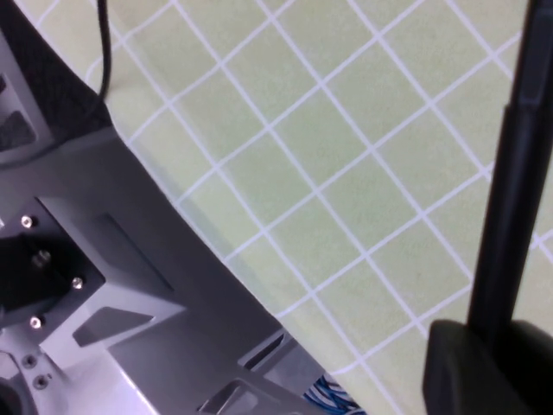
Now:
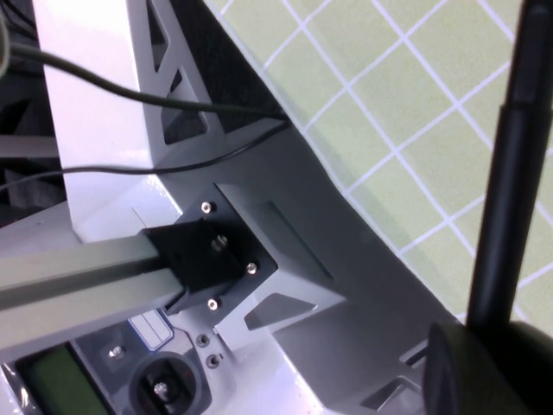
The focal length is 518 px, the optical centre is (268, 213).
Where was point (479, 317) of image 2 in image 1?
on the gripper
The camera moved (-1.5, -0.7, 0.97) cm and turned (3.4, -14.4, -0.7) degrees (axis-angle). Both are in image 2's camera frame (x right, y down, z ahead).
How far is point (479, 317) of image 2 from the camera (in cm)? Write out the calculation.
Match in image 1: it moves with the camera, so can't triangulate
Depth: about 10.1 cm
